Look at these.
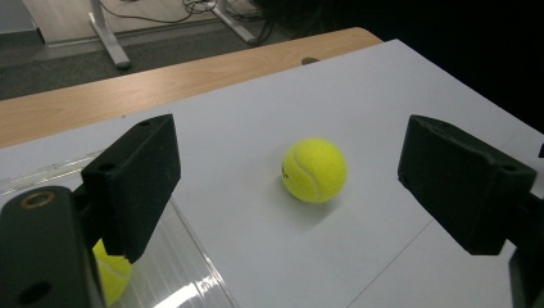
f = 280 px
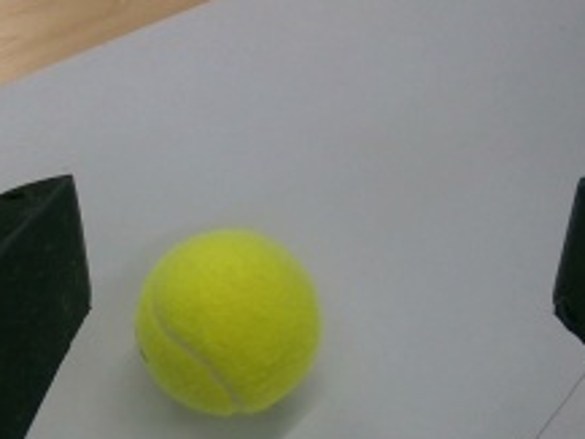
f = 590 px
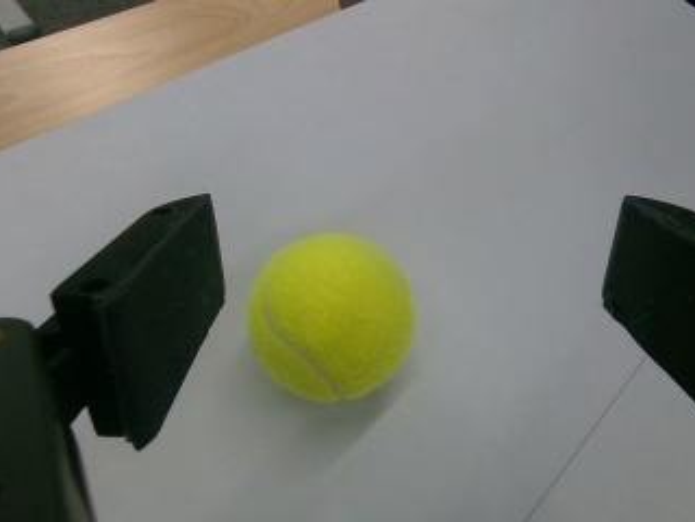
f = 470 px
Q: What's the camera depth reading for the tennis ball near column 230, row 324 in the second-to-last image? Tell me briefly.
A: It's about 18 centimetres away.
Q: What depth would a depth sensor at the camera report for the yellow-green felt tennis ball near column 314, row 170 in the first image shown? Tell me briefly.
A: That's 26 centimetres.
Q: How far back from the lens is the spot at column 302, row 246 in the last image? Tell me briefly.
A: That's 18 centimetres.
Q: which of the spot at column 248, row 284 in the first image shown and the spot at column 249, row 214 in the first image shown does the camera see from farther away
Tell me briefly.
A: Looks like the spot at column 249, row 214 in the first image shown.
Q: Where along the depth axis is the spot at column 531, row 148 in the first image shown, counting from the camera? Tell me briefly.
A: About 46 centimetres from the camera.
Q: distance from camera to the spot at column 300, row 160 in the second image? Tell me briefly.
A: 31 centimetres from the camera.
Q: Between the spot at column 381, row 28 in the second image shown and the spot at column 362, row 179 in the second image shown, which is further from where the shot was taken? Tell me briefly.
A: The spot at column 381, row 28 in the second image shown is farther.
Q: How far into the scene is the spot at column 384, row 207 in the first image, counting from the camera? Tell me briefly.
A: The camera is 32 centimetres from the spot at column 384, row 207 in the first image.
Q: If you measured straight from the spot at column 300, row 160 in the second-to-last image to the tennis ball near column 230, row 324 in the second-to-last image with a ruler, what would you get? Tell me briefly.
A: That's roughly 15 centimetres.
